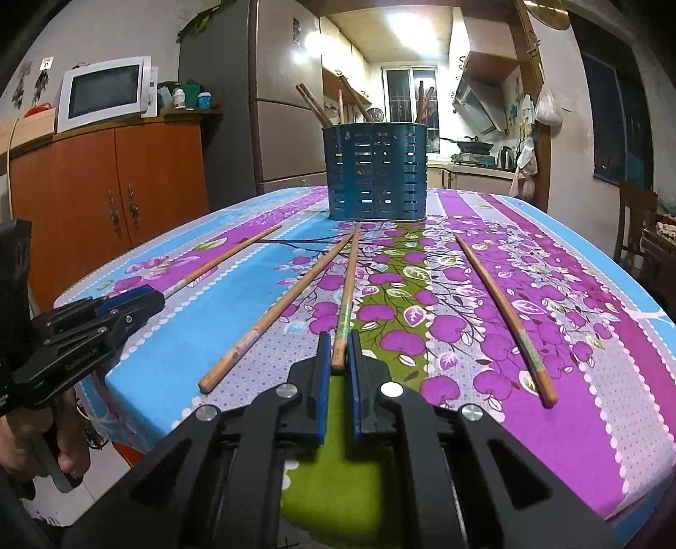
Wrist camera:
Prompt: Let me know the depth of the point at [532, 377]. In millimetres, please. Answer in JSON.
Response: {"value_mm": 96}

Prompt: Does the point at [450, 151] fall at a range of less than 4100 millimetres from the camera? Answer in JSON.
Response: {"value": true}

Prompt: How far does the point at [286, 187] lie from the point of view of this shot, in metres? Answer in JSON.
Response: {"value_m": 1.067}

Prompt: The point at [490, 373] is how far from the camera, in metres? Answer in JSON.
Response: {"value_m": 0.104}

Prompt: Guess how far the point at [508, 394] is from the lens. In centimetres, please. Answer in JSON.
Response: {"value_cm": 9.2}

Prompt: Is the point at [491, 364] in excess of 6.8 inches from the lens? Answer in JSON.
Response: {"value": false}

